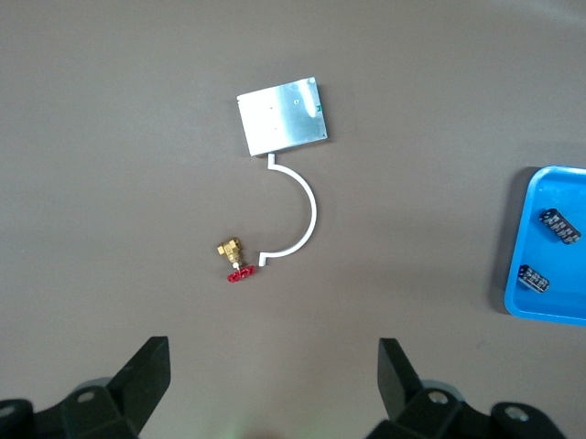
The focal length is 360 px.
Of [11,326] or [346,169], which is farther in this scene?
[11,326]

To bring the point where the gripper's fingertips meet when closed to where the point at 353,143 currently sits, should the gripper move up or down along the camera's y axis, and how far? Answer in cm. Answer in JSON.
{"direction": "up", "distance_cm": 20.1}

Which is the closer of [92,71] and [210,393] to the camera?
[92,71]

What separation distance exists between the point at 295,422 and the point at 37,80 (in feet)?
2.617

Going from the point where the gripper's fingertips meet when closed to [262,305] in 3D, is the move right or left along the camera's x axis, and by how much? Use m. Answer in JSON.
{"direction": "left", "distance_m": 0.053}

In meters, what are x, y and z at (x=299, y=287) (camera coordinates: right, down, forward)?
(0.007, 0.119, 0.657)

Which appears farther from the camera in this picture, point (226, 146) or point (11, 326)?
point (11, 326)

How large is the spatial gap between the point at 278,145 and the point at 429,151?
0.259m

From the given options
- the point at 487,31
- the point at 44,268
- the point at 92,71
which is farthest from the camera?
the point at 44,268

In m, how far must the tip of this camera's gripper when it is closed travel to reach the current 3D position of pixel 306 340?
0.533

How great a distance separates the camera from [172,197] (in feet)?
2.114

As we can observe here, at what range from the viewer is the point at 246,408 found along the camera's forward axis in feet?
2.300

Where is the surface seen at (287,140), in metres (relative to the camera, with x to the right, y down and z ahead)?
(-0.013, -0.136, 0.581)

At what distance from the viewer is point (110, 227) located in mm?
660

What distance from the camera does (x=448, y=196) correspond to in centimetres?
61.7

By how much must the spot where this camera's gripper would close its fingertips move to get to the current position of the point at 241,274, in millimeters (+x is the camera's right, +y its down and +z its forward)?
(-86, 28, 461)

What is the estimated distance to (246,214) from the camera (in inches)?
25.25

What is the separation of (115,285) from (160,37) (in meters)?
0.460

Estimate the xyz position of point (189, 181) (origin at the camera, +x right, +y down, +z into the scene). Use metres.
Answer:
(-0.191, -0.075, 0.638)

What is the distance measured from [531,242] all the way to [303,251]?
0.402 m

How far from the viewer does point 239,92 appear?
0.610m

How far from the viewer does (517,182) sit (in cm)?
60.7

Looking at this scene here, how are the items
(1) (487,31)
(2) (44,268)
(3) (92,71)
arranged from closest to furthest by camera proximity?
1. (1) (487,31)
2. (3) (92,71)
3. (2) (44,268)

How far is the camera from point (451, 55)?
1.907ft

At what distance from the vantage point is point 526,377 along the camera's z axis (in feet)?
2.158

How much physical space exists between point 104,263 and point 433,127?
64.8 cm

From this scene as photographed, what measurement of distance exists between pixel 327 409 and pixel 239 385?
0.178 m
